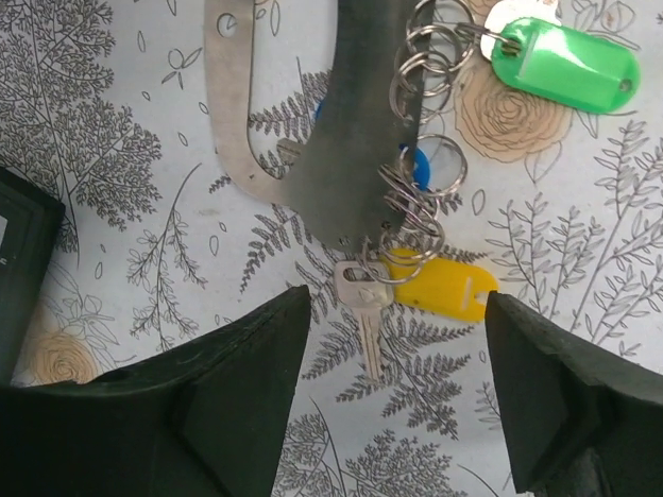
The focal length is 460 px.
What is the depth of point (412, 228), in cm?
17.4
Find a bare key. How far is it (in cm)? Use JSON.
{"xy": [362, 294], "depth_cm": 18.5}
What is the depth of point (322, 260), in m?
0.183
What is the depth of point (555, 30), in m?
0.145
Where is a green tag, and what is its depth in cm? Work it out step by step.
Position in the image: (565, 66)
Edges: (496, 43), (635, 88)
Size in pixels = √((635 − 496)² + (88 − 43)²) = 146 px
Actual size ≈ 4.8 cm
Depth = focal length × actual size ÷ size in pixels = 460 × 4.8 ÷ 146 = 15.1 cm
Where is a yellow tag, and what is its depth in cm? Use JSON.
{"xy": [449, 289], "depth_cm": 17.5}
